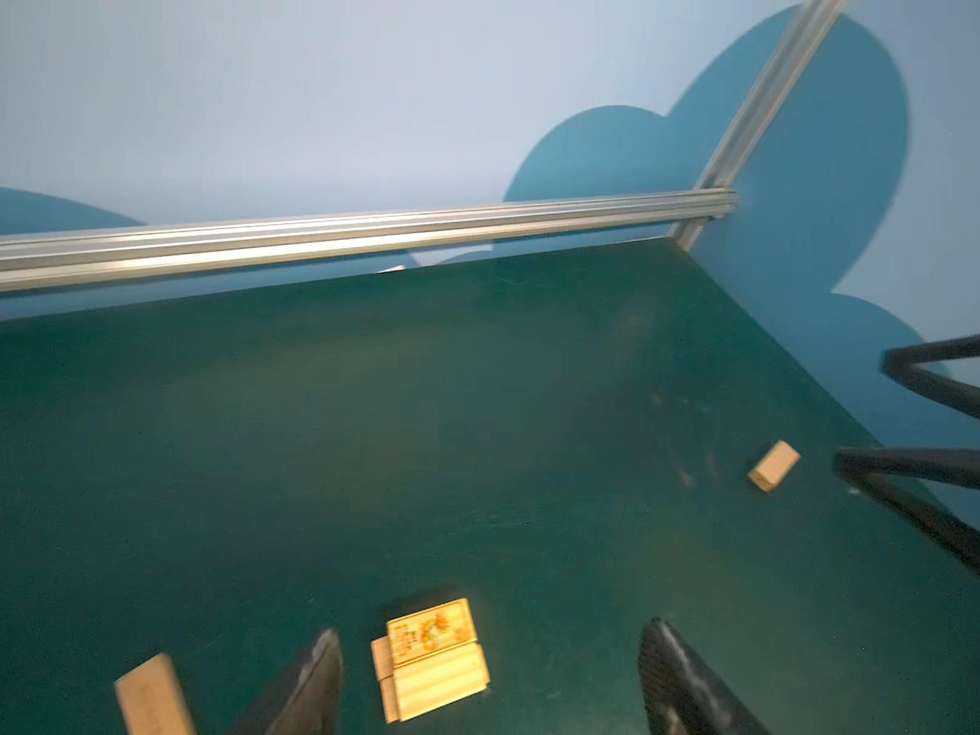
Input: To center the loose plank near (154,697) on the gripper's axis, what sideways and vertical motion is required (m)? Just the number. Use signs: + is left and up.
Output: (0.209, -0.180)
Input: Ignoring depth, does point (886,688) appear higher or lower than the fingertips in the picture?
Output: Lower
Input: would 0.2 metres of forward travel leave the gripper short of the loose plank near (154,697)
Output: Nope
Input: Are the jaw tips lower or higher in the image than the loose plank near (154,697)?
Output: Higher
